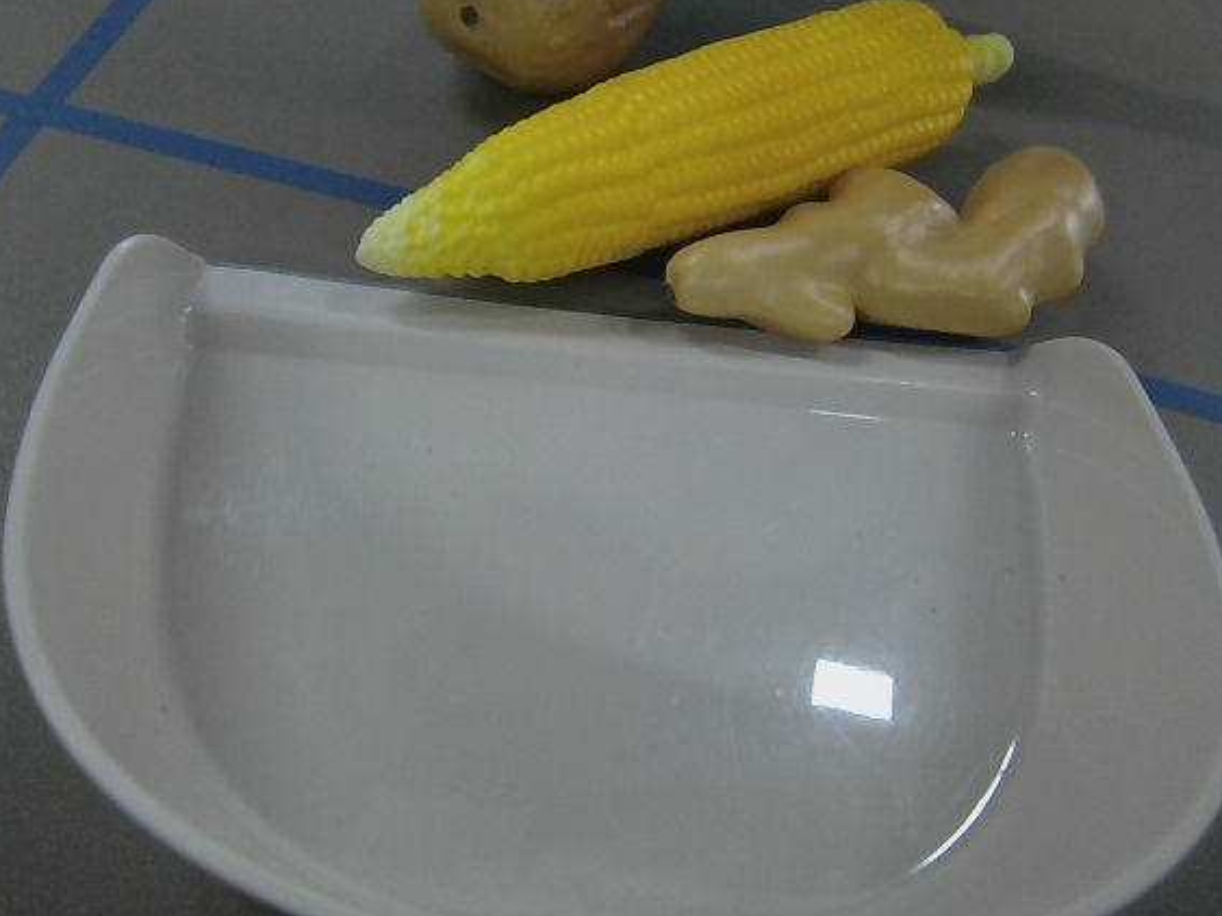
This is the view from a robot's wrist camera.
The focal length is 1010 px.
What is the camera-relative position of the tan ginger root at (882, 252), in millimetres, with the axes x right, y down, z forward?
(70, -47, 257)
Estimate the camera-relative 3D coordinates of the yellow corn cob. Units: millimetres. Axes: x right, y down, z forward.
(29, -75, 250)
